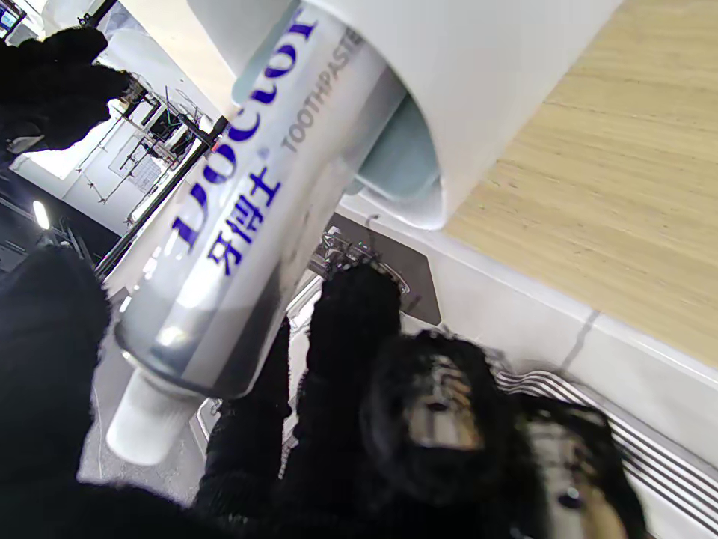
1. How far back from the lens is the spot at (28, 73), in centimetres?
I'd say 18.6 centimetres.
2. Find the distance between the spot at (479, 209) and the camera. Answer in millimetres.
It's about 393 millimetres away.
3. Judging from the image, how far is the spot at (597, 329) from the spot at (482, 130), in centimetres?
I'd say 38.9 centimetres.
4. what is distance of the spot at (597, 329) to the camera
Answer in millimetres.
It's 423 millimetres away.
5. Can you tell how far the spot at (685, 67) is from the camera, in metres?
About 0.164 metres from the camera.
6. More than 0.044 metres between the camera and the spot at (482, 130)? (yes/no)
yes
